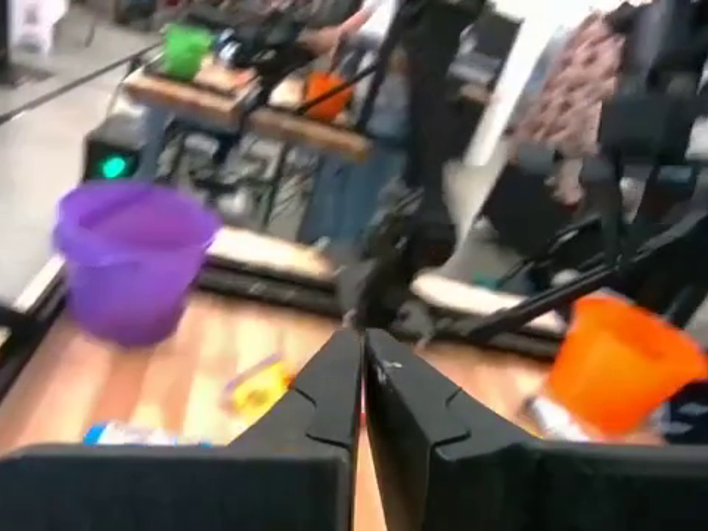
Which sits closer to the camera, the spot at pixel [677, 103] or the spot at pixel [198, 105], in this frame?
spot at pixel [677, 103]
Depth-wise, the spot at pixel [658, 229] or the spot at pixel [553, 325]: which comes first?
spot at pixel [658, 229]
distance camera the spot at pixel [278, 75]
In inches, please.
61.0
